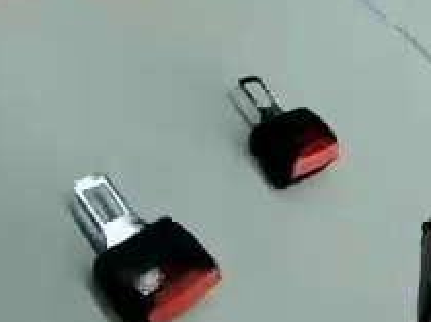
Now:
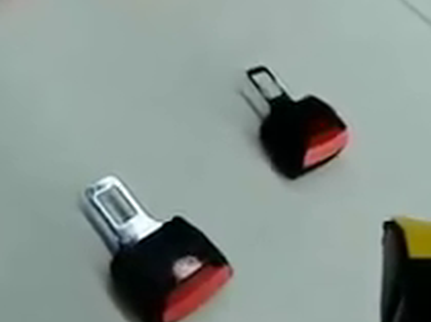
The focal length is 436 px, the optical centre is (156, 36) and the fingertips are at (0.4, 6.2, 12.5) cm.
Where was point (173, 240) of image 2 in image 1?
[161, 241]
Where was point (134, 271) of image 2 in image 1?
[119, 271]
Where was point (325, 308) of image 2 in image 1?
[312, 320]
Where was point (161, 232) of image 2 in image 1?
[148, 233]
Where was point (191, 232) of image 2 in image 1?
[181, 233]
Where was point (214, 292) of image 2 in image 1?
[202, 295]
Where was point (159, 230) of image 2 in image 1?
[146, 230]
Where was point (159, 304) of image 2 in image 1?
[144, 306]
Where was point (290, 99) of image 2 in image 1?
[281, 109]
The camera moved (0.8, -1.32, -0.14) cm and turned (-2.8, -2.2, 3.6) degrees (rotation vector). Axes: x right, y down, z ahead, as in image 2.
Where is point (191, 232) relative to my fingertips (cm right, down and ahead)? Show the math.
Match in image 1: (181, 233)
Lens distortion: large, but it has little effect on this depth
Corrected for the turn = (181, 233) rotated by (2.8, 2.2, -3.6) degrees = (209, 206)
Parallax in y = 206 − 232 = -26 px
Pixels from centre = 206 − 36 = 170 px
Depth = (focal length × move down − pixels from centre × move ahead) ÷ parallax = (436 × (-1.32) − 170 × (-0.14)) ÷ (-26) = (-575.52 − (-23.8)) ÷ (-26) = -551.72 ÷ (-26) = 21.2 cm
Right of the camera ≈ 1.9 cm
Down from the camera ≈ 10.3 cm
From the fingertips = (right, down, depth) − fingertips = (1.9, 10.3, 21.2) − (0.4, 6.2, 12.5) = (1.5, 4.1, 8.7) cm
Would the fingertips close on that exact spot? no
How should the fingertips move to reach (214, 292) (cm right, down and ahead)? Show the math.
Match in image 1: (202, 295)
Lens distortion: large, but it has little effect on this depth
Corrected for the turn = (202, 295) rotated by (2.8, 2.2, -3.6) degrees = (233, 264)
Parallax in y = 264 − 292 = -28 px
Pixels from centre = 264 − 36 = 228 px
Depth = (focal length × move down − pixels from centre × move ahead) ÷ parallax = (436 × (-1.32) − 228 × (-0.14)) ÷ (-28) = (-575.52 − (-31.92)) ÷ (-28) = -543.6 ÷ (-28) = 19.4 cm
Right of the camera ≈ 3.0 cm
Down from the camera ≈ 13.1 cm
From the fingertips = (right, down, depth) − fingertips = (3.0, 13.1, 19.4) − (0.4, 6.2, 12.5) = (2.6, 6.9, 6.9) cm
Would the fingertips close on that exact spot? no
